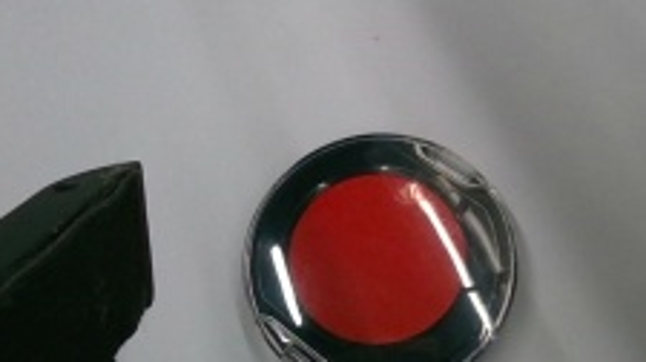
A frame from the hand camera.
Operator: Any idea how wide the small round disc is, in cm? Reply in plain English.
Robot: Maybe 6.2 cm.
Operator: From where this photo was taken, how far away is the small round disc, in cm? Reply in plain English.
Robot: Estimated at 14.4 cm.
